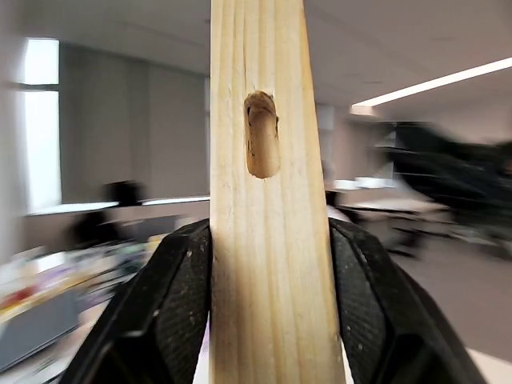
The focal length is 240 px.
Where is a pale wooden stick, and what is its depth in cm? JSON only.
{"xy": [274, 315], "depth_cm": 7.7}
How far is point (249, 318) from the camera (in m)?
0.077
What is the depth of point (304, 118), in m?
0.091
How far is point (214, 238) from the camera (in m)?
0.084
